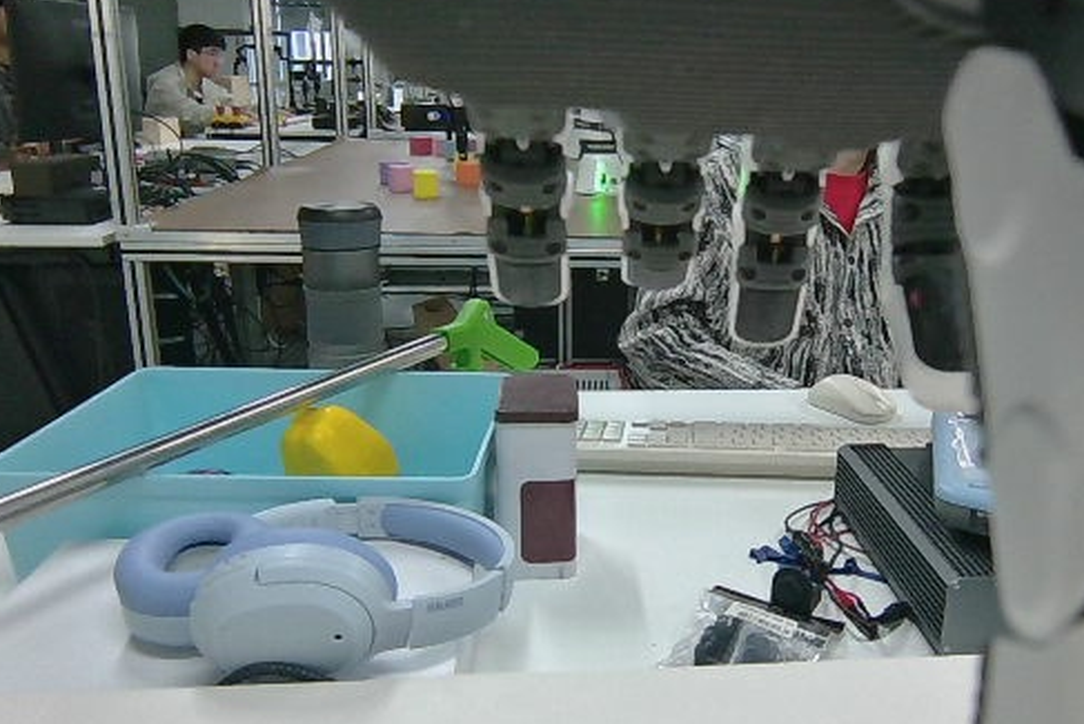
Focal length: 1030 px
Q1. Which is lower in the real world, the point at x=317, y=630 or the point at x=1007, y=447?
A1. point at x=317, y=630

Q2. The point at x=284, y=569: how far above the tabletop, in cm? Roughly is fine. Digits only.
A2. 5

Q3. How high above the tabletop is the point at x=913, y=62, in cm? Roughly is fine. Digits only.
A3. 29

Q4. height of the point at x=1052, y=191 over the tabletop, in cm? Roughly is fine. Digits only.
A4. 28

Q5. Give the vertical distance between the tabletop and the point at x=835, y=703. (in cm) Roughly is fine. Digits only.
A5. 0

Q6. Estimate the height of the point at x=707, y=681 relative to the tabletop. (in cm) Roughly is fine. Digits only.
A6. 0

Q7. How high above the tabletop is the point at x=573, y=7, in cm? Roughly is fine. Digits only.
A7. 30

